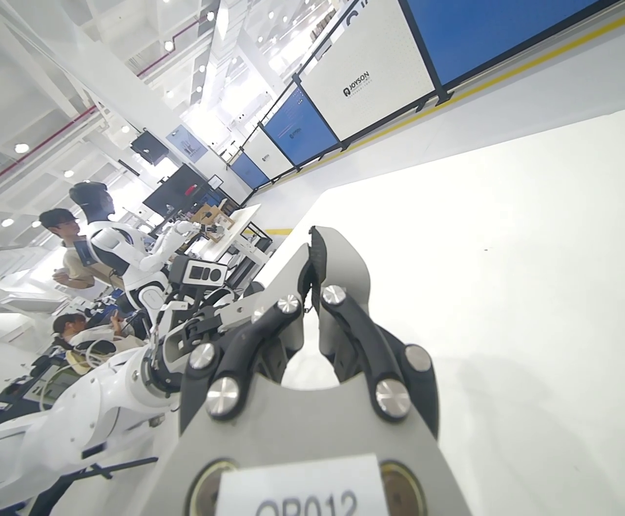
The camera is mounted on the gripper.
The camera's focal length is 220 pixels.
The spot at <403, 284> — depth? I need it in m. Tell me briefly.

Roughly 0.32m from the viewpoint.

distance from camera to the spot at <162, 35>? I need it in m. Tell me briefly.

Looks like 3.55m.

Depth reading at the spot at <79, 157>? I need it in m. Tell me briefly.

Somewhere near 3.82m.

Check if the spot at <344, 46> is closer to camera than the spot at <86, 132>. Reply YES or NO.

YES.

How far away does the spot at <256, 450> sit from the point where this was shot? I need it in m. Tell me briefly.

0.05m from the camera.

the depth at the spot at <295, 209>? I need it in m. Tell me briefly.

Depth: 3.01m.

